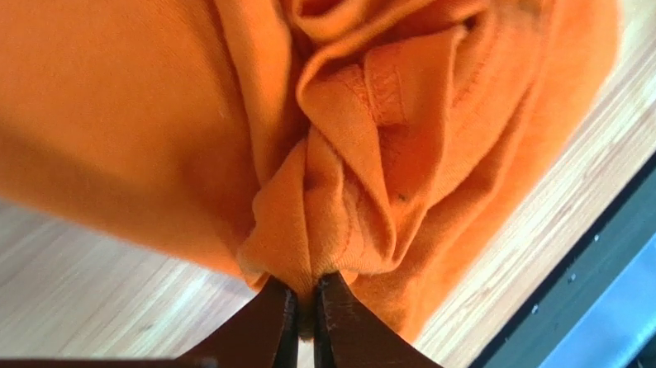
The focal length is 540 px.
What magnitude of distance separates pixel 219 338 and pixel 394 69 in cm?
8.0

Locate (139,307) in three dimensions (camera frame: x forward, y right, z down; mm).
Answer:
(165, -59, 39)

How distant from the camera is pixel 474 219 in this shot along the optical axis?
0.178 meters

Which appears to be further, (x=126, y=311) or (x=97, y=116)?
(x=126, y=311)

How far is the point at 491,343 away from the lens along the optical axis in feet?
1.334

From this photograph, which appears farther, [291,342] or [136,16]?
[136,16]

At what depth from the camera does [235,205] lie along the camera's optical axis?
6.27 inches

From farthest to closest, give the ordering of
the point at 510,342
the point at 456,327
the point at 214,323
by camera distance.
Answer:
the point at 510,342 → the point at 456,327 → the point at 214,323

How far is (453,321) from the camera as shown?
1.087 feet

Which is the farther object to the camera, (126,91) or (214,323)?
(214,323)

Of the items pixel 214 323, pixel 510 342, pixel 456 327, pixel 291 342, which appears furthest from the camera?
pixel 510 342

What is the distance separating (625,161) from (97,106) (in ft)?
1.150

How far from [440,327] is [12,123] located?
0.269m

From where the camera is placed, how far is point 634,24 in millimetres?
266

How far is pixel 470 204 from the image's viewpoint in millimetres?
163

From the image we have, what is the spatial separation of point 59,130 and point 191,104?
0.106ft

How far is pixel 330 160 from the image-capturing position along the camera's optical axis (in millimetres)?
128

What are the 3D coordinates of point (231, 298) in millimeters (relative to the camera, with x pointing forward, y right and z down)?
(190, -35, 41)

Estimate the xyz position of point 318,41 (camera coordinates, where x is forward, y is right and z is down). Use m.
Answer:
(0.134, -0.003, -0.035)

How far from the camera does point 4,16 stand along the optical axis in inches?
4.02

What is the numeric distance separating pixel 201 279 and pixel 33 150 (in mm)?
73

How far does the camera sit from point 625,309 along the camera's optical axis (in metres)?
0.602

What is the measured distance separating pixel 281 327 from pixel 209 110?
7.1 centimetres
